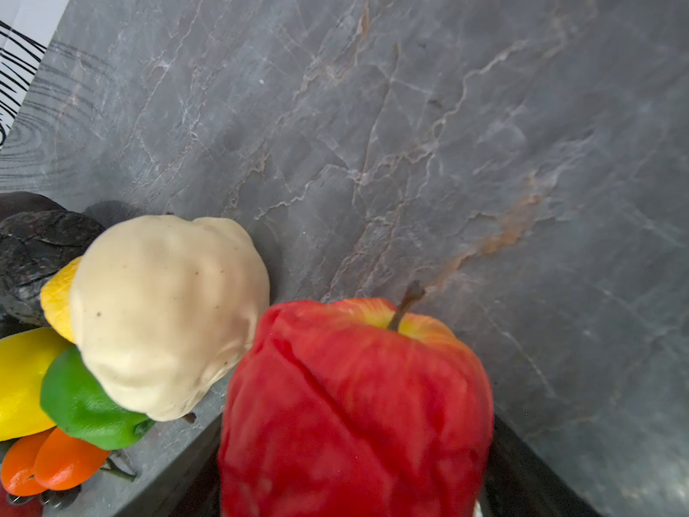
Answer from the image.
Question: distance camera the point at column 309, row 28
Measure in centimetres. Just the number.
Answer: 12.0

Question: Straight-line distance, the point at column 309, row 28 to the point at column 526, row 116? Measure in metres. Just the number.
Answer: 0.093

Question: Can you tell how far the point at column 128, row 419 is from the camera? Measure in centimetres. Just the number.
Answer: 15.3

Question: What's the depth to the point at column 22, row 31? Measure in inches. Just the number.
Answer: 10.7

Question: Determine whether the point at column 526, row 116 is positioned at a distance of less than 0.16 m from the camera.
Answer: Yep

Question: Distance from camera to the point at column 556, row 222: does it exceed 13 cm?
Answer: Nope

